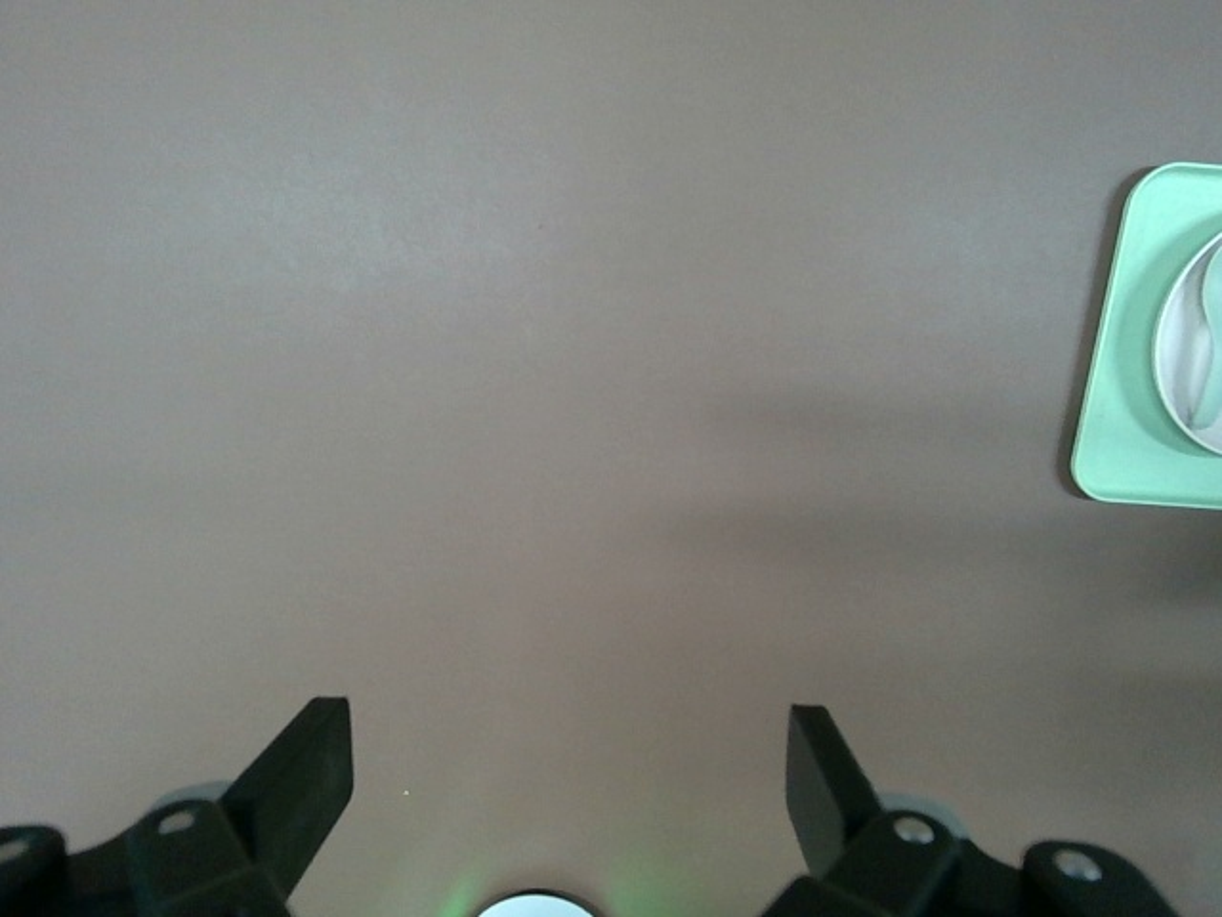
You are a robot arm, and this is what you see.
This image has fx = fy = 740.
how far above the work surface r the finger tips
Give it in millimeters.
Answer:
450
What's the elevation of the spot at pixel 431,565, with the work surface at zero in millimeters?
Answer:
0
